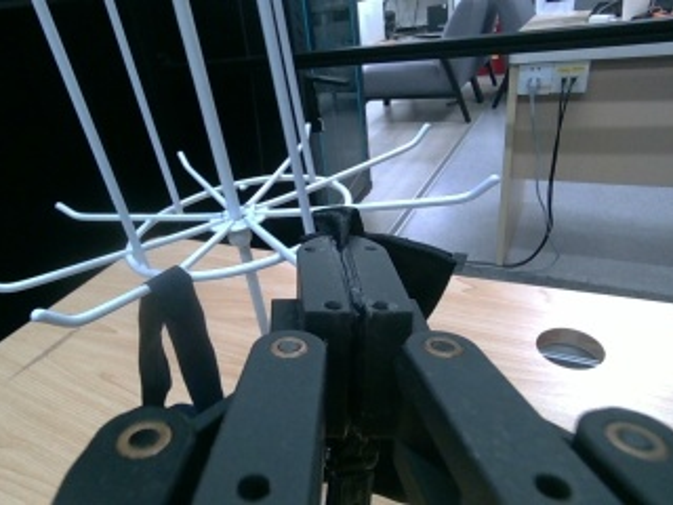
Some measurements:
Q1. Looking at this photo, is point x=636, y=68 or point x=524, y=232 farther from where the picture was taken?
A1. point x=524, y=232

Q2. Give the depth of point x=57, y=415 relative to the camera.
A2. 0.38 m

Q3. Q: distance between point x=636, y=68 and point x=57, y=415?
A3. 1.42 m

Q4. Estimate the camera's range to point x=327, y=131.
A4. 1.73 m

